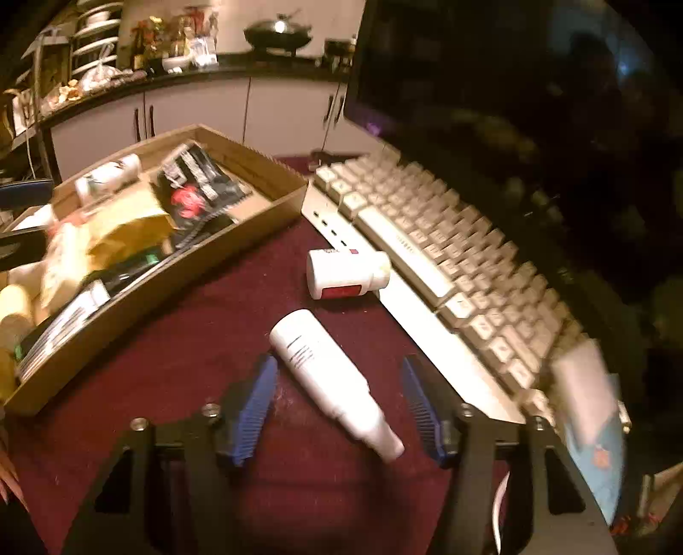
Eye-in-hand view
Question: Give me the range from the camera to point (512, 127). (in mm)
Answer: Relative to the camera, point (512, 127) sits at a depth of 171 millimeters.

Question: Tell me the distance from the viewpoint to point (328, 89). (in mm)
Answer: The camera is separated from point (328, 89) by 855 millimeters.

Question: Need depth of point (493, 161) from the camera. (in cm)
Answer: Point (493, 161) sits 20.7 centimeters from the camera.

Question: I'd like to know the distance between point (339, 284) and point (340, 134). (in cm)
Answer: The real-world distance between point (339, 284) and point (340, 134) is approximately 116.0 centimeters.

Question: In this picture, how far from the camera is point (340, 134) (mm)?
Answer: The distance from the camera to point (340, 134) is 1081 millimeters.

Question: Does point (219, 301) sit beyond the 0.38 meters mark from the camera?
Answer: no

